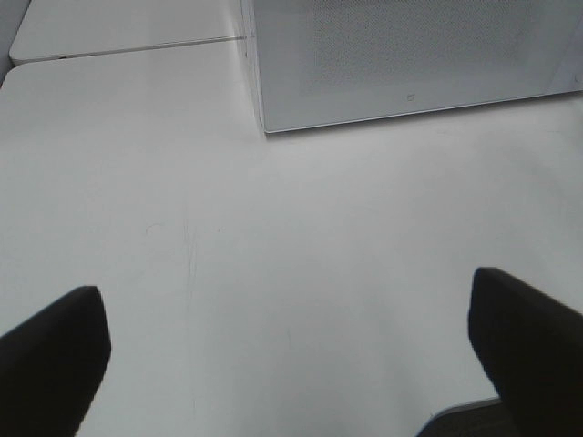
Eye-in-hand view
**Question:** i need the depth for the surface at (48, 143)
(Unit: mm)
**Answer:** 550 mm

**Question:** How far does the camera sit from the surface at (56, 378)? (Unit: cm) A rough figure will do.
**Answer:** 10 cm

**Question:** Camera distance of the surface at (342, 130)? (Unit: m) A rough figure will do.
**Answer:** 0.55 m

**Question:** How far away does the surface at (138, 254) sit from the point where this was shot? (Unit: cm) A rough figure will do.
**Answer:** 44 cm

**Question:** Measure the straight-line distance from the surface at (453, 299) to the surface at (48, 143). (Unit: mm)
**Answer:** 487 mm

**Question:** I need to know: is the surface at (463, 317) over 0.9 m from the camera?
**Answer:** no

